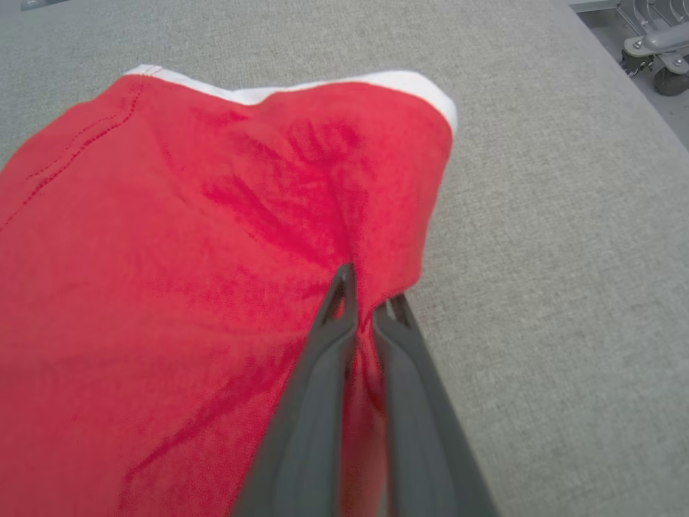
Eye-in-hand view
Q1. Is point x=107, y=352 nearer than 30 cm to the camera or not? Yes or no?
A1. Yes.

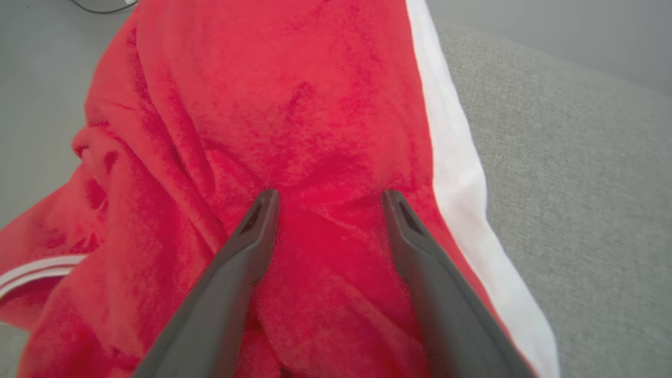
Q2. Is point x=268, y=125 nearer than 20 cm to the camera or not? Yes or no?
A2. Yes.

